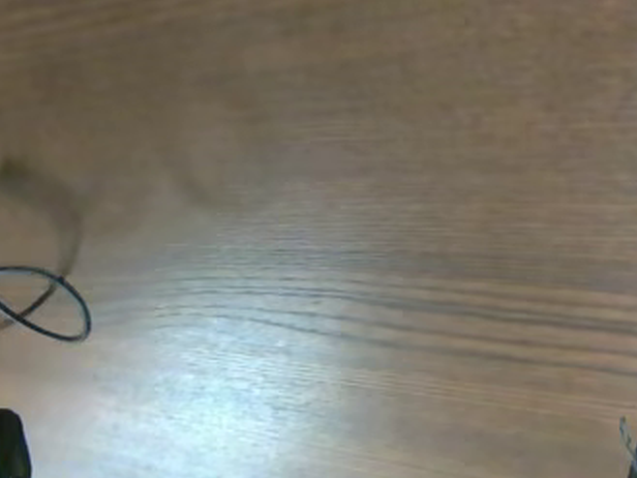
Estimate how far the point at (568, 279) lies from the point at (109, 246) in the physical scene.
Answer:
25.7 cm
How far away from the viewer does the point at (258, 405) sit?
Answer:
36.3 cm
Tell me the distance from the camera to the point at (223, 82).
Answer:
30.1 cm
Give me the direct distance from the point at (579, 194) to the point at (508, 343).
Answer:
7.5 cm
